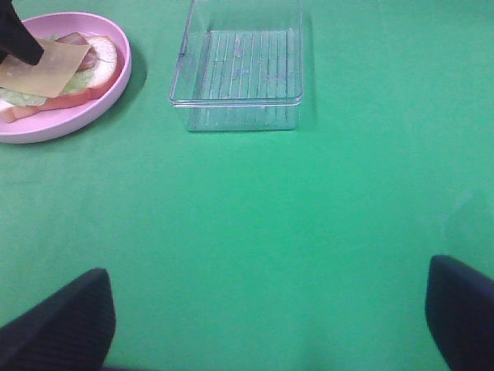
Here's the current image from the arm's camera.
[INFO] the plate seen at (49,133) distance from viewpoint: 43 cm.
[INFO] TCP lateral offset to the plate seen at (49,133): Left: 21 cm.
